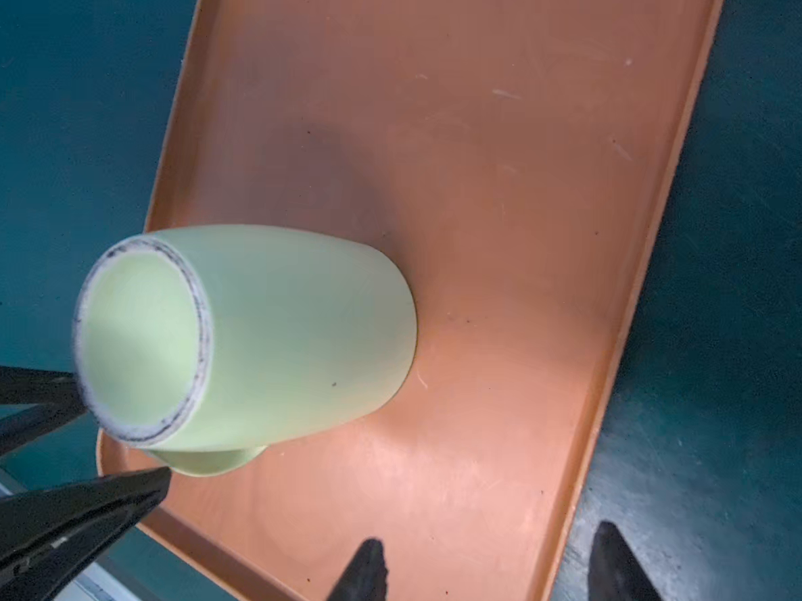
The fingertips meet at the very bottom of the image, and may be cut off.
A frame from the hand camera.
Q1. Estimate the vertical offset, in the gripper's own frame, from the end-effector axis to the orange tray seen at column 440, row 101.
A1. up 73 mm

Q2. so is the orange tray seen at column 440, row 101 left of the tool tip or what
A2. yes

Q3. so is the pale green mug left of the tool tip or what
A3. yes

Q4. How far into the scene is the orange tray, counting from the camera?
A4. about 217 mm

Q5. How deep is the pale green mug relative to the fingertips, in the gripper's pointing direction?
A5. about 57 mm

